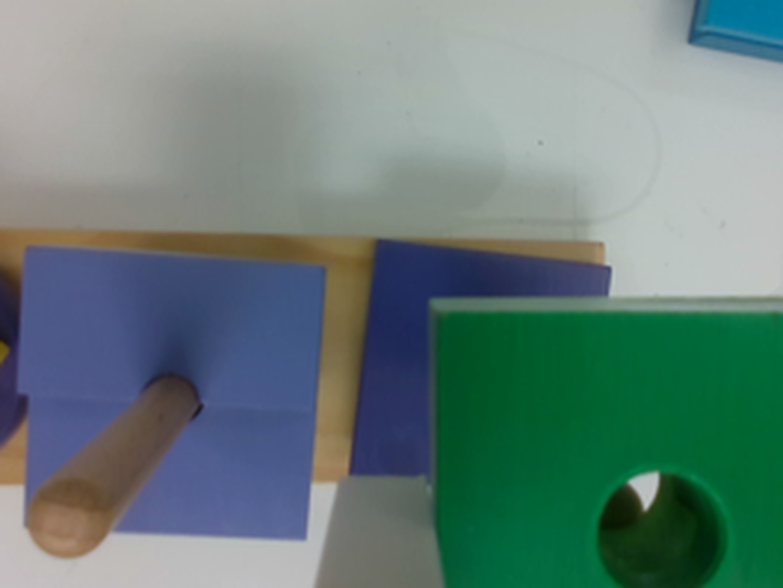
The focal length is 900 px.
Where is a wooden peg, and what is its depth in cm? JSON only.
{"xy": [87, 497], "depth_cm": 14.7}
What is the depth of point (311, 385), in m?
0.244
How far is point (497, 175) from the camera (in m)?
0.334
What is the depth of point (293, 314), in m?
0.242
